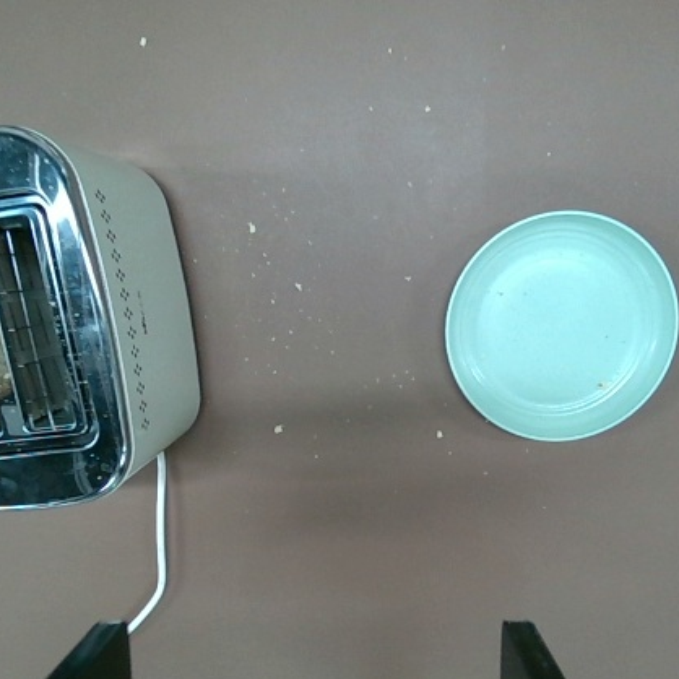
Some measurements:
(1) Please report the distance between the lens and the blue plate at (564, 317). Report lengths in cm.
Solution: The camera sees the blue plate at (564, 317) at a depth of 55.2 cm.
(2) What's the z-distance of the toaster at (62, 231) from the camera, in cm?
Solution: In camera coordinates, the toaster at (62, 231) has a depth of 38.8 cm.
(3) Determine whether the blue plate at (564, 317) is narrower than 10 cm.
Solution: no
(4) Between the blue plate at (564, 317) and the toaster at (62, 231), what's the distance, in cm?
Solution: The direct distance between the blue plate at (564, 317) and the toaster at (62, 231) works out to 40.1 cm.
